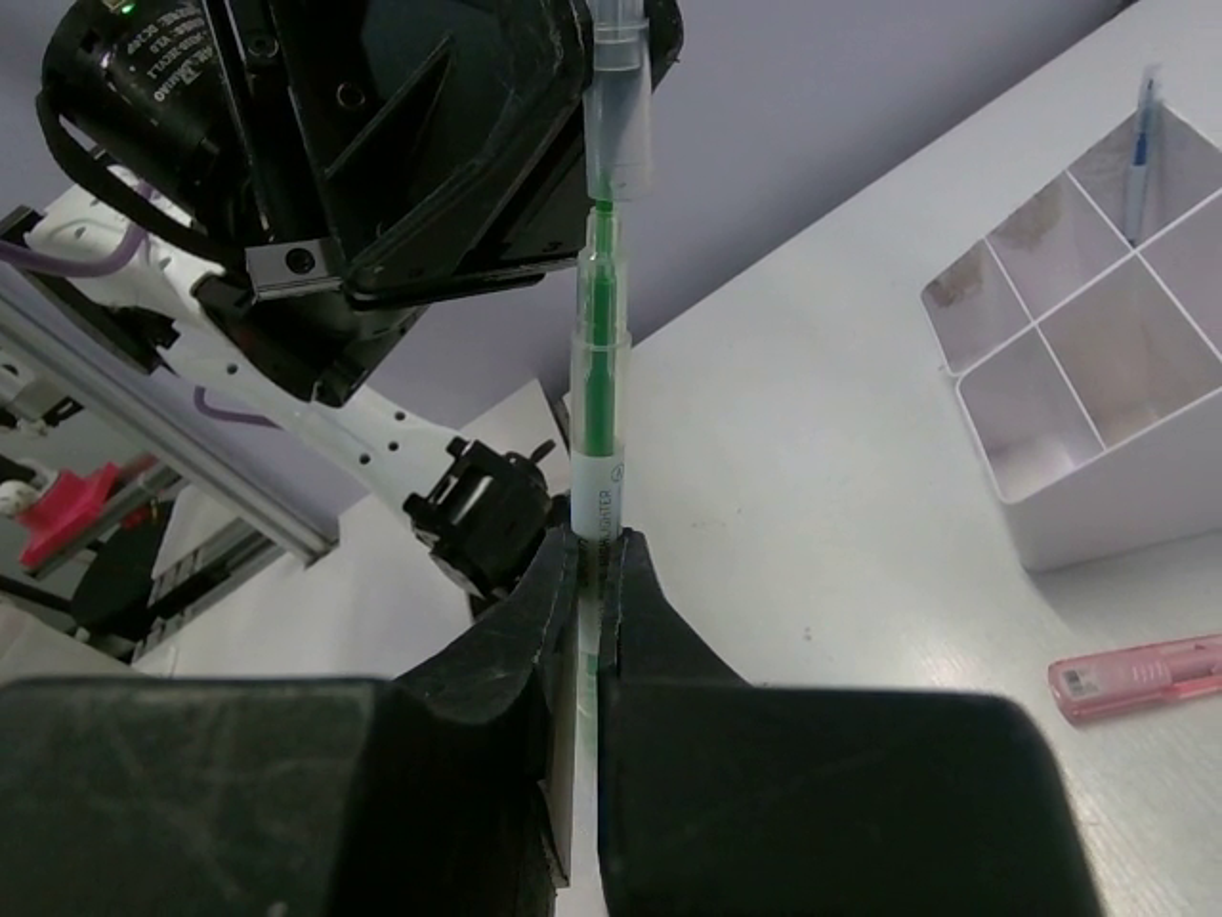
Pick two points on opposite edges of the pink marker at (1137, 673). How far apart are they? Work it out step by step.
Actual size: about 2.7 cm
Opposite edges: (1133, 649), (1143, 709)
Apparent size = sqrt((1143 - 1133)^2 + (709 - 649)^2) = 61 px
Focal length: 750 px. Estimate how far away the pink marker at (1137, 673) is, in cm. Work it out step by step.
Depth = focal length * actual size / apparent size = 750 * 2.7 / 61 = 33.2 cm
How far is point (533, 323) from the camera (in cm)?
77.4
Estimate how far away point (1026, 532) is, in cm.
37.7
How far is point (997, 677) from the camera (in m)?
0.382
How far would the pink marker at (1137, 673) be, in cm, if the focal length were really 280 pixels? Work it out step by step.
Depth = focal length * actual size / apparent size = 280 * 2.7 / 61 = 12.4 cm
